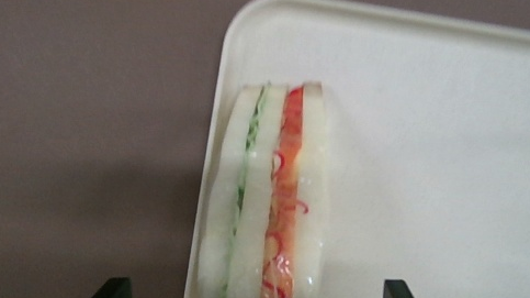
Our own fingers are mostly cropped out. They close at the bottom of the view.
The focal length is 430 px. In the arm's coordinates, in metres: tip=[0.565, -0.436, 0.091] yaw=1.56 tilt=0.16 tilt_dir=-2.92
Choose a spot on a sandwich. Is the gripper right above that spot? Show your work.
Sandwich: pixel (268, 232)
Spot straight below the gripper: (261, 285)
Offset right in the image ≈ 0.002 m
Offset up in the image ≈ 0.017 m
Image right, in the arm's axes = (cos(yaw), sin(yaw)) = (cos(1.56), sin(1.56)) = (0.011, 1.000)
Image up, in the arm's axes = (-sin(yaw), cos(yaw)) = (-1.000, 0.011)
Move = offset right × image right + offset up × image up = 0.002 × (0.011, 1.000) + 0.017 × (-1.000, 0.011) = (-0.017, 0.002) m
Goal = tip + move = (0.565, -0.436) + (-0.017, 0.002) = (0.548, -0.434) m
Length of the move = √((-0.017)² + 0.002²) = 0.017 m
Lined up (within 0.02 m)? 0.017 < 0.02, so yes
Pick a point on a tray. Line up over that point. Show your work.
Tray: pixel (466, 153)
Spot straight below the gripper: (261, 285)
Offset right in the image ≈ 0.110 m
Offset up in the image ≈ 0.047 m
Image right, in the arm's axes = (cos(yaw), sin(yaw)) = (cos(1.56), sin(1.56)) = (0.011, 1.000)
Image up, in the arm's axes = (-sin(yaw), cos(yaw)) = (-1.000, 0.011)
Move = offset right × image right + offset up × image up = 0.110 × (0.011, 1.000) + 0.047 × (-1.000, 0.011) = (-0.046, 0.111) m
Goal = tip + move = (0.565, -0.436) + (-0.046, 0.111) = (0.519, -0.325) m
Length of the move = √((-0.046)² + 0.111²) = 0.120 m
Lined up before the move (within 0.02 m)? 0.120 ≥ 0.02, so no
